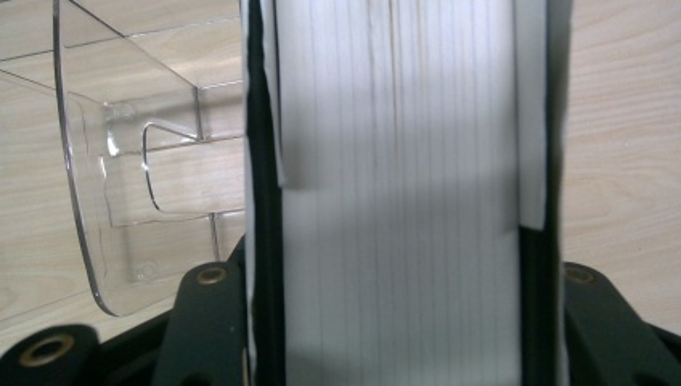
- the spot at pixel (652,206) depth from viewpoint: 251 mm
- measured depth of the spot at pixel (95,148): 268 mm
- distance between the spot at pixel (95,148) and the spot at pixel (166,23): 111 mm
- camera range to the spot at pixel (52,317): 270 mm
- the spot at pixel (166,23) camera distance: 265 mm
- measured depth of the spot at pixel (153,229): 267 mm
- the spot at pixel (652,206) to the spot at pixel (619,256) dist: 43 mm
